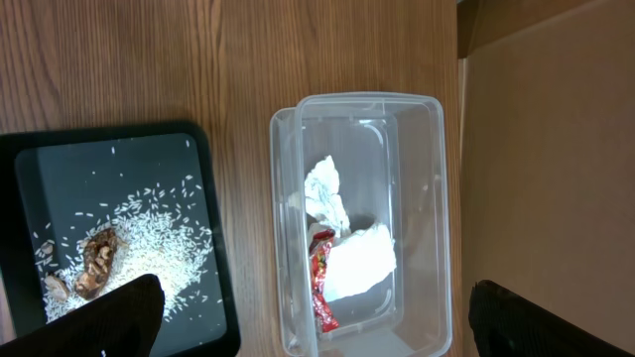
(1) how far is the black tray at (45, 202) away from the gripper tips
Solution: 34.6cm
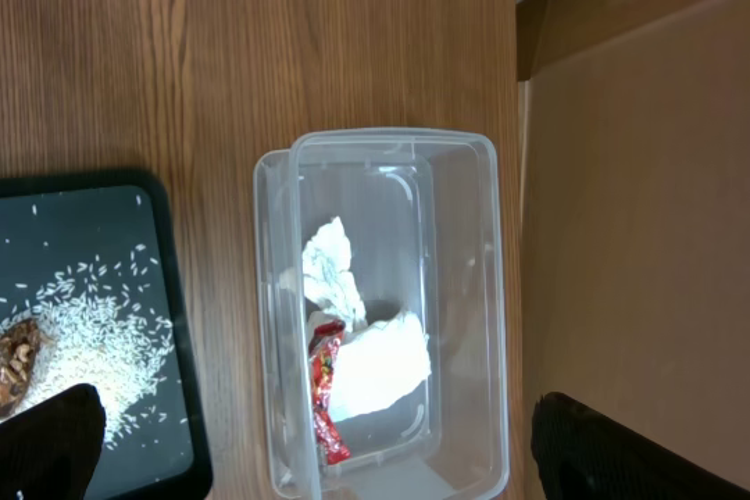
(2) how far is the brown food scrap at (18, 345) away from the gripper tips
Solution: 31.3cm
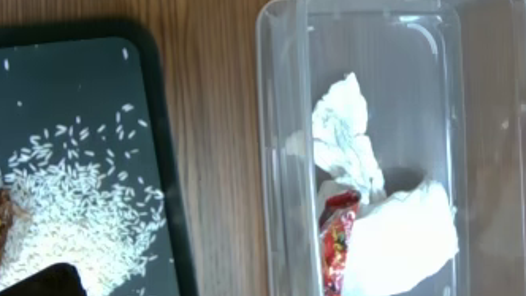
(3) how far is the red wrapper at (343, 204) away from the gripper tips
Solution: 28.6cm
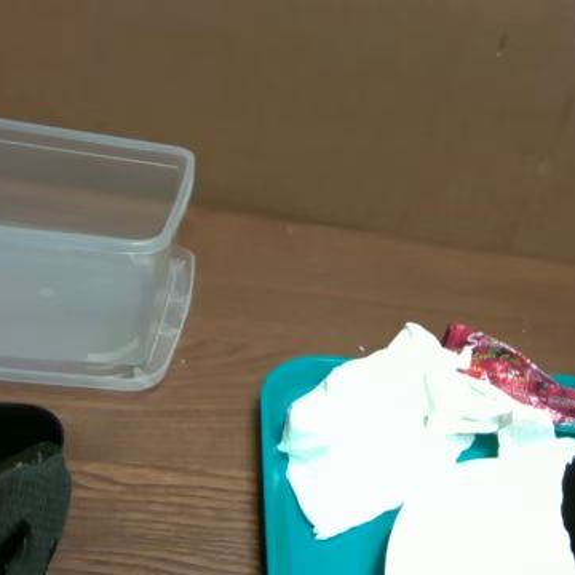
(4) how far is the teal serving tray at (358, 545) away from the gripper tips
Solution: 20.0cm
